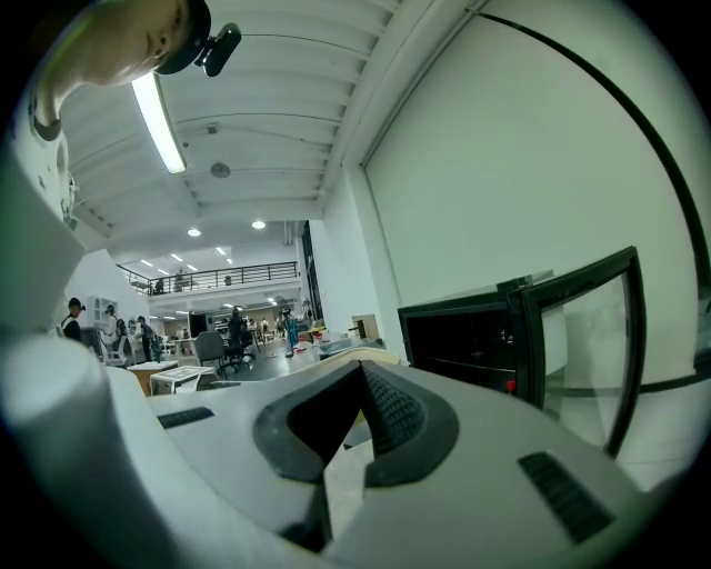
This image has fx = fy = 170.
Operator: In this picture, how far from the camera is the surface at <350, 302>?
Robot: Around 1.94 m.
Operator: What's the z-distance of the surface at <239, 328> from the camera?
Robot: Around 2.96 m.
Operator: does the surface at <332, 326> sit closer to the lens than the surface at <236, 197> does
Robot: No.
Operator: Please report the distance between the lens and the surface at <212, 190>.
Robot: Around 1.69 m.
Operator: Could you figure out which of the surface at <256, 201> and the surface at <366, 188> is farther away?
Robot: The surface at <256, 201>.
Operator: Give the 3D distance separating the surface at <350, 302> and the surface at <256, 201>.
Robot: Around 2.10 m.
